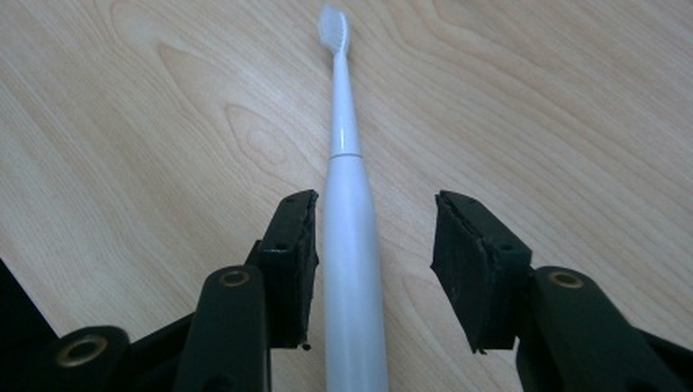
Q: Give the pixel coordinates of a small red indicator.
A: No small red indicator in view, so I can't say.
Q: Point to the toothbrush, then give the depth in centimetres.
A: (350, 245), 15.5 cm
Q: From the camera, how far is the spot at (172, 108)?
A: Approximately 18.9 cm.
